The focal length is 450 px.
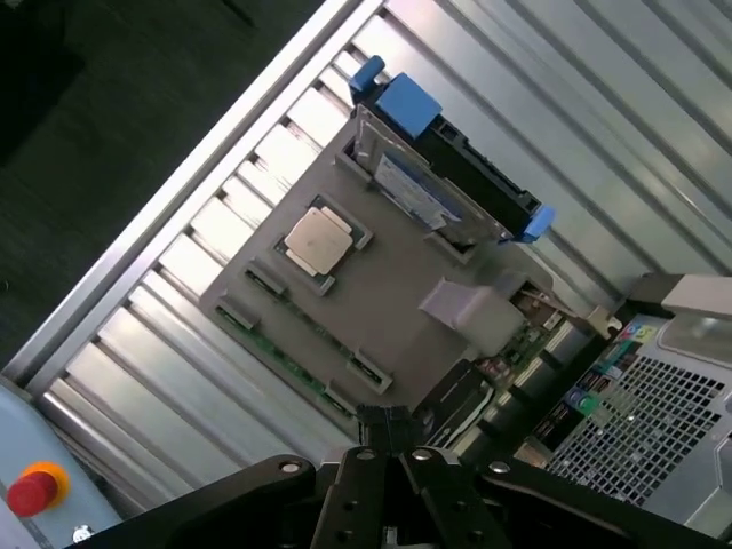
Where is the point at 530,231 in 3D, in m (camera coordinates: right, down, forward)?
(0.077, -0.023, 0.210)

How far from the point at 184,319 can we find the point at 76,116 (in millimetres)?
1121

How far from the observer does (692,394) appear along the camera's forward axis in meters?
0.27

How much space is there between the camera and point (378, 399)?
37.0 centimetres

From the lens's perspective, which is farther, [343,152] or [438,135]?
[343,152]

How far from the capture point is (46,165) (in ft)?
3.89

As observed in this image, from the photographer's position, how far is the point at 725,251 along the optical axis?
0.39m

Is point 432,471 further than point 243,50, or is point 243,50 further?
point 243,50

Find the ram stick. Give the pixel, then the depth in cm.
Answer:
(285, 360), 35.0 cm

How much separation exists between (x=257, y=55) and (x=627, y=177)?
1.08m

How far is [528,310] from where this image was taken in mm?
321

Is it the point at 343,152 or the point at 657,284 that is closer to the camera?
the point at 343,152

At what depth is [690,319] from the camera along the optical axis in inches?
12.37

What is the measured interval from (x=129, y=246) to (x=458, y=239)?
0.863 ft

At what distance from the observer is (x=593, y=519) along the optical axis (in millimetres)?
81

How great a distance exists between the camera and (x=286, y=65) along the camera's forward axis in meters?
0.36

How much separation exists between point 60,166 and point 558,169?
1.28 m

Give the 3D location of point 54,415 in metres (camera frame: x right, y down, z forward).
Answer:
(-0.258, 0.113, 0.370)
